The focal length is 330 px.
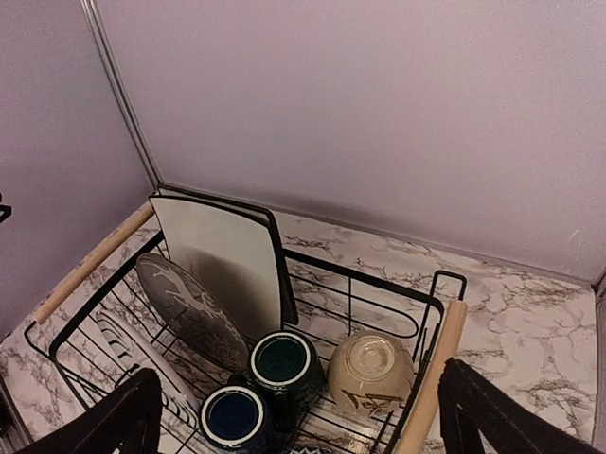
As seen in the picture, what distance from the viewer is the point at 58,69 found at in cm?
61.1

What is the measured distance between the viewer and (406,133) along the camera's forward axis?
491mm

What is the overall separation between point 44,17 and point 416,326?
41.36 inches

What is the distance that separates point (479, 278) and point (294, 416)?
38.3 cm

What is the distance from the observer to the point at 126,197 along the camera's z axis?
2.984 ft

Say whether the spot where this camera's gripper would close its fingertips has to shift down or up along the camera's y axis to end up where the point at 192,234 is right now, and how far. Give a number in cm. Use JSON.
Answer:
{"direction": "up", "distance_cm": 4.0}

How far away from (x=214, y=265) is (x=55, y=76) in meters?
0.68

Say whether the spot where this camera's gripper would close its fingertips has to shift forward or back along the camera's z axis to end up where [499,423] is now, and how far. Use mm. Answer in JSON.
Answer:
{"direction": "back", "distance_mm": 36}

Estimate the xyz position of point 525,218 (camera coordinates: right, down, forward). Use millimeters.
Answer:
(391, -12, 457)

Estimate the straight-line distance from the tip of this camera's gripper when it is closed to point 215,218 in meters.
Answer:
0.32

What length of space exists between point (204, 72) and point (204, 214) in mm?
381

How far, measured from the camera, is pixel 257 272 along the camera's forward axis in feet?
1.30

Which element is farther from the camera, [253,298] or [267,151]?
[267,151]

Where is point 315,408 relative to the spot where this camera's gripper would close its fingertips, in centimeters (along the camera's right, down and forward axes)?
(2.7, 19.6, 30.2)

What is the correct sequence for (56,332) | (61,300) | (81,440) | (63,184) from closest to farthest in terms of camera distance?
(81,440), (61,300), (56,332), (63,184)

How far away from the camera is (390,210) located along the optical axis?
23.93 inches

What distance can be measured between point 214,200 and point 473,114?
1.259ft

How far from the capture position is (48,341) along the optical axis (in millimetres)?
536

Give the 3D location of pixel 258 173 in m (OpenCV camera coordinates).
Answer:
(-0.084, -0.117, 0.731)

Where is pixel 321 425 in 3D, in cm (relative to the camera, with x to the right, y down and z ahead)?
(3.5, 26.4, 37.5)

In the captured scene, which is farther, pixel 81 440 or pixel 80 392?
pixel 80 392

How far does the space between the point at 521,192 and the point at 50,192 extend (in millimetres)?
1034

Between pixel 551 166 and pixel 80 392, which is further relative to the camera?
pixel 80 392

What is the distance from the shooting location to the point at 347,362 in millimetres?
352

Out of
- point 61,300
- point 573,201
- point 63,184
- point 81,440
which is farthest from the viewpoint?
point 63,184

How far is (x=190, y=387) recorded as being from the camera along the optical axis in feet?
1.46

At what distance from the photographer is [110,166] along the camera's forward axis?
837mm
